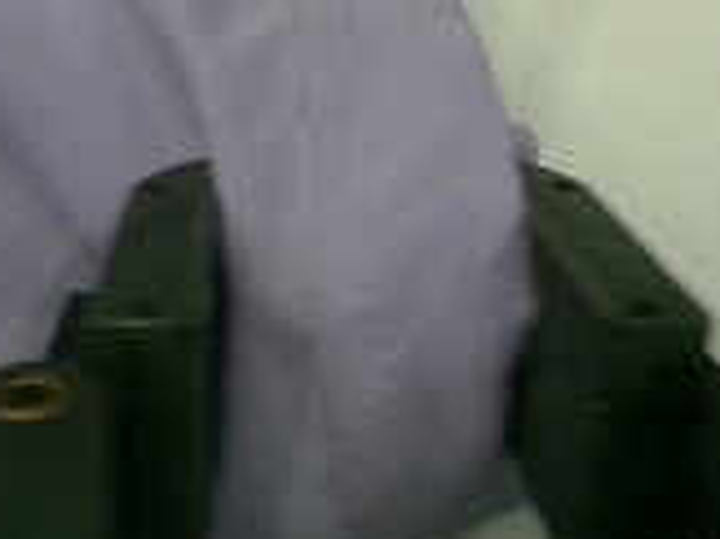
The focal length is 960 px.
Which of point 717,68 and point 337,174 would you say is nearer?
point 337,174

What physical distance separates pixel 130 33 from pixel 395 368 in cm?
4.9

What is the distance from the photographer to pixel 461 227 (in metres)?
0.09

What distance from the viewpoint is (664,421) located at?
7.6 cm

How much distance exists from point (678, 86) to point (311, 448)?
8.1 cm

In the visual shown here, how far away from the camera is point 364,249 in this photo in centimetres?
8.4

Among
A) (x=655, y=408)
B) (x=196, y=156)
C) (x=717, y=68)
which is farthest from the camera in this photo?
(x=717, y=68)

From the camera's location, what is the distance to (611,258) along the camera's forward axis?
8.1 centimetres

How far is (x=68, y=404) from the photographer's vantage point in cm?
6.7

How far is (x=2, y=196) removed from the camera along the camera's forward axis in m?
0.09

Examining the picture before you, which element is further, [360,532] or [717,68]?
[717,68]

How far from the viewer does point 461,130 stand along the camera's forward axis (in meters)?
0.09

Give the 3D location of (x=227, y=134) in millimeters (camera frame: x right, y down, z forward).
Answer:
(-13, -13, 92)

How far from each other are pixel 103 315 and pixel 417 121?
37 mm

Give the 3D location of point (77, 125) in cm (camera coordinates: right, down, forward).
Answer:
(-3.0, -1.5, 9.9)

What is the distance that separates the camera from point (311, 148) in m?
0.09

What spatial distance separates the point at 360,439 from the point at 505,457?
15 millimetres

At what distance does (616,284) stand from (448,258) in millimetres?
15

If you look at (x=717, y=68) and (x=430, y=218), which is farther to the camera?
(x=717, y=68)

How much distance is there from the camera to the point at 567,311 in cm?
7.9

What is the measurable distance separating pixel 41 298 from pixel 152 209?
0.057 ft

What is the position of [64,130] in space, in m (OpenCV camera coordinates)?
(-0.032, -0.015, 0.099)

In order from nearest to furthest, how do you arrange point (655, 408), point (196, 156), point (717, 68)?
point (655, 408) < point (196, 156) < point (717, 68)
